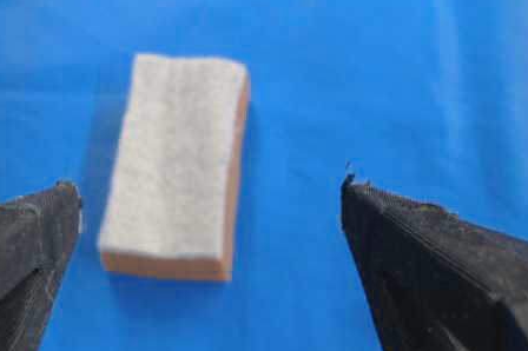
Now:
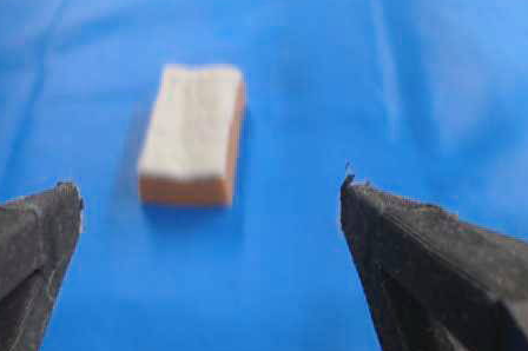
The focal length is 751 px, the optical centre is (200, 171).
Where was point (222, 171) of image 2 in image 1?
[218, 249]
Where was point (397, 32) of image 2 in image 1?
out of view
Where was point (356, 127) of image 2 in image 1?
[403, 141]
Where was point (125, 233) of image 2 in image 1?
[87, 322]
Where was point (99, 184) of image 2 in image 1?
hidden
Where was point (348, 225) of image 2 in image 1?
on the gripper
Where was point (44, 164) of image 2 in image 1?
out of view
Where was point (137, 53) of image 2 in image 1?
[97, 6]
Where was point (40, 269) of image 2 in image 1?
on the gripper
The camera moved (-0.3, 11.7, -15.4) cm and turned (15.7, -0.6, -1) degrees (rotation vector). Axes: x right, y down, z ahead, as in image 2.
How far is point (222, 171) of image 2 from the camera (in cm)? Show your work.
Same point in image 1: (218, 249)
Lens distortion: small
Corrected for the turn = (218, 249) rotated by (-15.7, 0.6, 1) degrees = (224, 469)
Parallax in y = 469 − 171 = 298 px
Pixels from centre = 469 − 171 = 298 px
Depth = (focal length × move down − pixels from centre × move ahead) ÷ parallax = (751 × 11.7 − 298 × (-15.4)) ÷ 298 = (8786.7 − (-4589.2)) ÷ 298 = 13375.9 ÷ 298 = 44.9 cm
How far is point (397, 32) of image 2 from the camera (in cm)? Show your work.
Same point in image 1: out of view, so can't triangulate
Estimated depth ≈ 58.2 cm
